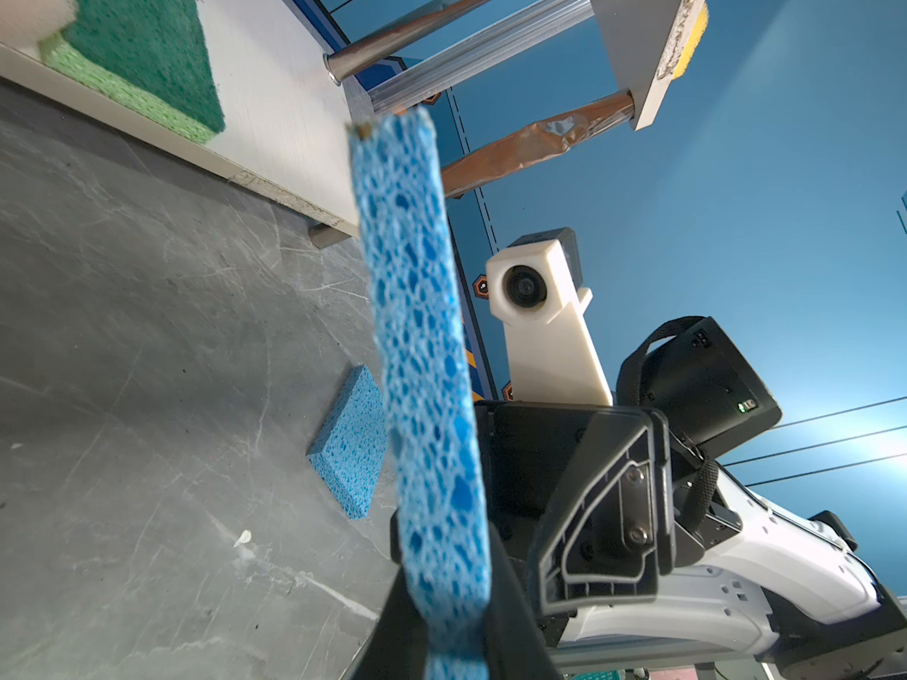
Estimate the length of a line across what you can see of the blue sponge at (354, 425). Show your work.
True size ≈ 12.0 cm
Edge pixels: (334, 495), (370, 372)
Size in the image = √((370 − 334)² + (495 − 372)²) = 128 px
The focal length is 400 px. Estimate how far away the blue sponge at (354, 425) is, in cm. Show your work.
Depth = focal length × true size ÷ size in the image = 400 × 12.0 ÷ 128 = 37.5 cm
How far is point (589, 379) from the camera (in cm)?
19.5
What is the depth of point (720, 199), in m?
0.661
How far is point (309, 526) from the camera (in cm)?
30.2
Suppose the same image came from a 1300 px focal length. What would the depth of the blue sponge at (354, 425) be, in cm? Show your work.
Depth = focal length × true size ÷ size in the image = 1300 × 12.0 ÷ 128 = 121.9 cm
